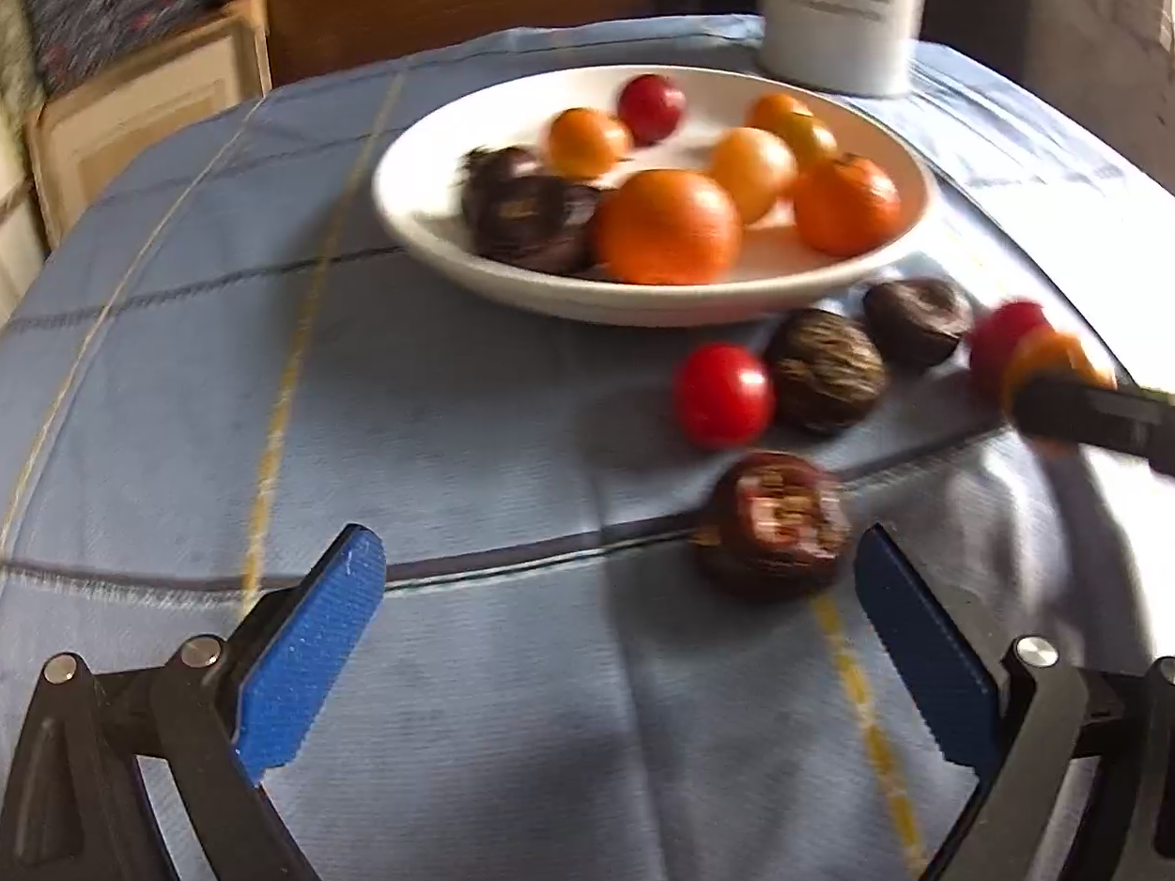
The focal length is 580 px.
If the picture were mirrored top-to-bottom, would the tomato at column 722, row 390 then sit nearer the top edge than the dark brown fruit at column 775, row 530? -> No.
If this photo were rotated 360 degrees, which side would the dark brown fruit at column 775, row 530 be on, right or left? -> Right.
